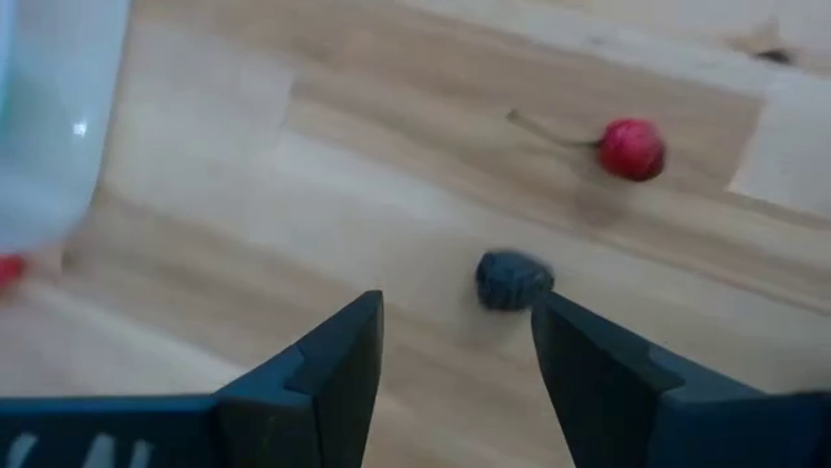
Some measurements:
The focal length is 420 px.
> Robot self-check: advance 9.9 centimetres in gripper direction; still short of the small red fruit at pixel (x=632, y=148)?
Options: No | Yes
No
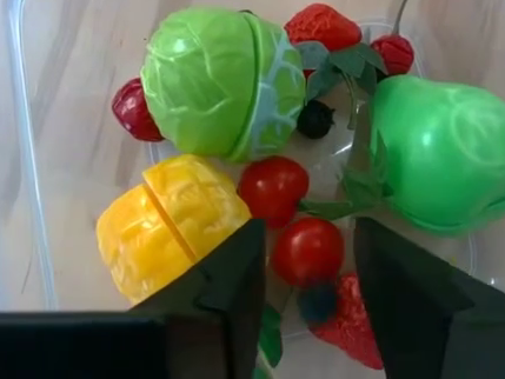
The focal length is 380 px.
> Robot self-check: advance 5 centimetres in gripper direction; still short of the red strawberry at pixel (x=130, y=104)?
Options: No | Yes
No
